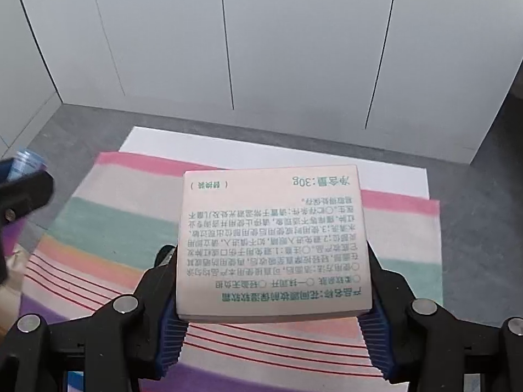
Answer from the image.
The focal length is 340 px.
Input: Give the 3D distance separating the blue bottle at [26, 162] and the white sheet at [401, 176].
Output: About 526 millimetres, straight-line.
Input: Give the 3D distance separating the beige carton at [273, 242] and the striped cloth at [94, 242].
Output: About 467 millimetres, straight-line.
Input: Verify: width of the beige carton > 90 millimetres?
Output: No
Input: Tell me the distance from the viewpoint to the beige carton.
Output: Roughly 87 millimetres.
